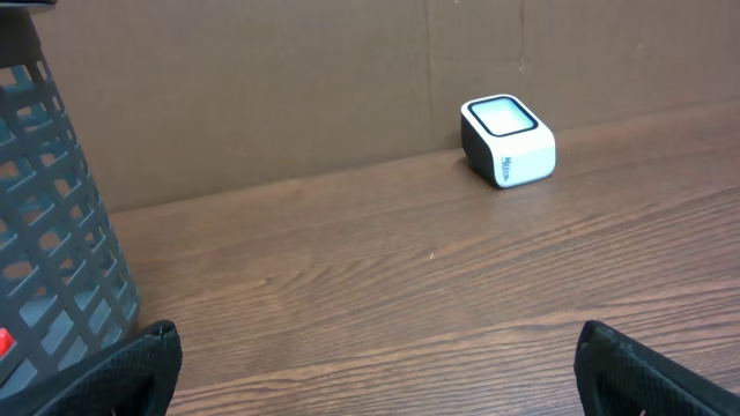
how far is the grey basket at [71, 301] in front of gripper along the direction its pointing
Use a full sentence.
The along-axis distance from the fingertips to the grey basket at [71, 301] works out to 12.1 centimeters.

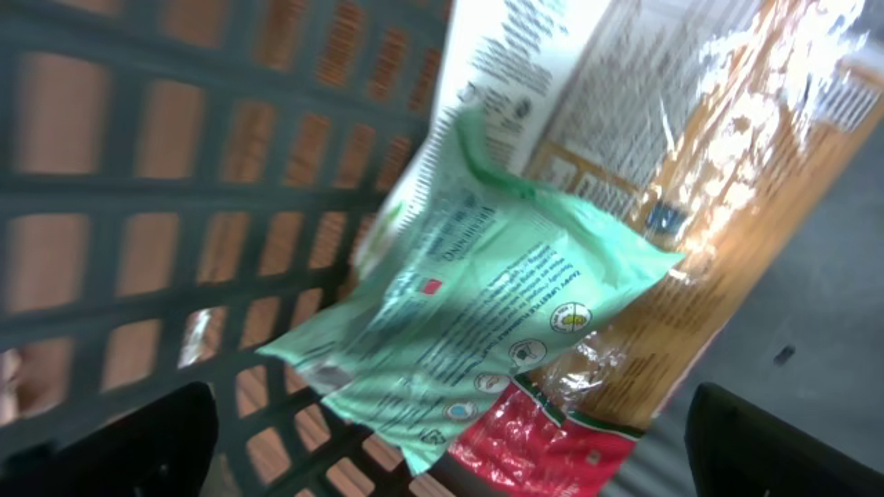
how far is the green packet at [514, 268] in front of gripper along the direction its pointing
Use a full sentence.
The along-axis distance from the fingertips to the green packet at [514, 268] works out to 4.9 centimeters.

